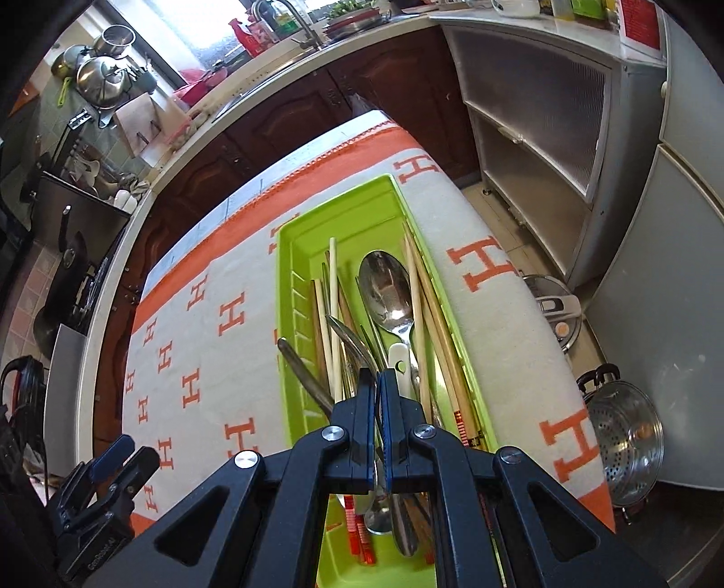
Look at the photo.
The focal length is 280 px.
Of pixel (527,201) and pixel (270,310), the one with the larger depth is pixel (527,201).
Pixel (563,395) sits 14.0 cm from the camera.
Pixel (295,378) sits 18.5 cm from the camera.
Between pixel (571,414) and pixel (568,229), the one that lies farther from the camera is pixel (568,229).
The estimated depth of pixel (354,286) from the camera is 23.9 cm.
